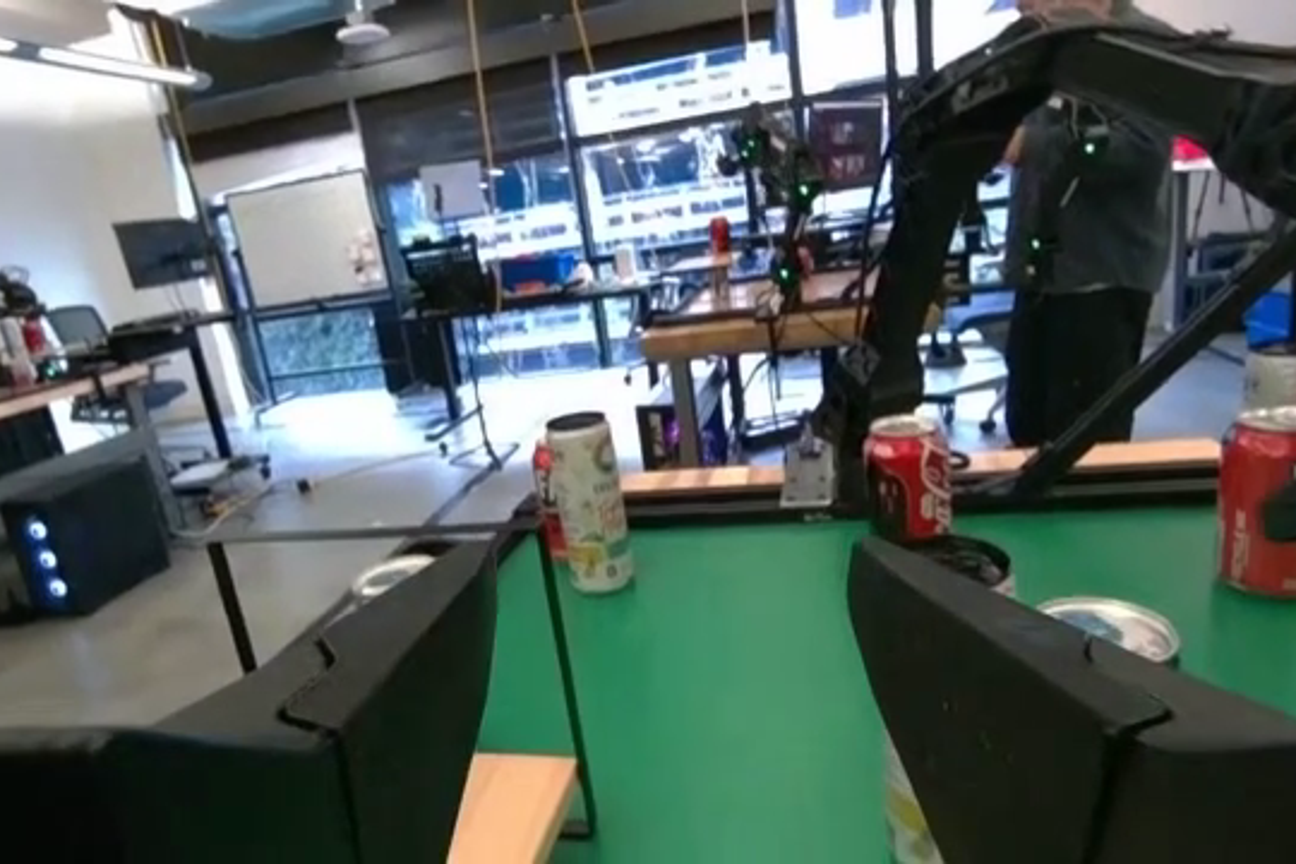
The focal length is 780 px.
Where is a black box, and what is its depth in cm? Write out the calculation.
Location: (82, 526)
Endpoints: (69, 478), (112, 598)
Span in pixels = sqrt((112 - 69)^2 + (598 - 478)^2) = 127 px
Actual span ≈ 48.0 cm
Distance from the camera = focal length * actual span / span in pixels = 780 * 48.0 / 127 = 294.8 cm
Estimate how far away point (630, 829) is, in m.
0.43
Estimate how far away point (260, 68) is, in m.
4.00
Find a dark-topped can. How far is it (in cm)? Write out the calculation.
Location: (906, 445)
Endpoints: (866, 481), (948, 474)
Span in pixels = sqrt((948 - 866)^2 + (481 - 474)^2) = 82 px
Actual span ≈ 6.1 cm
Distance from the camera = focal length * actual span / span in pixels = 780 * 6.1 / 82 = 58.0 cm
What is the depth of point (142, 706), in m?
2.20
